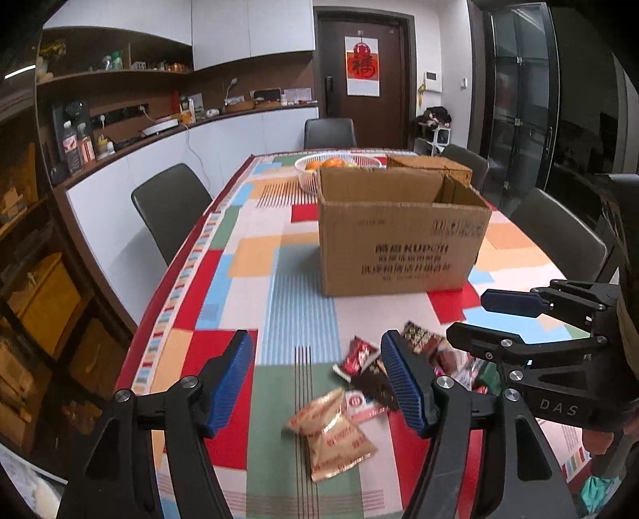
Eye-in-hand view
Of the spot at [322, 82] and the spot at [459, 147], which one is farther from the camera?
The spot at [322, 82] is more distant.
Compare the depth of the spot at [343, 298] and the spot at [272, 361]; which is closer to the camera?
Should be the spot at [272, 361].
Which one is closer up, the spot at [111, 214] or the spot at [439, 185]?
The nearer one is the spot at [439, 185].
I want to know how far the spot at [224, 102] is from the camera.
Somewhere near 69.9 in.
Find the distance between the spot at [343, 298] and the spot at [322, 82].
Around 92.9 in, point to point.
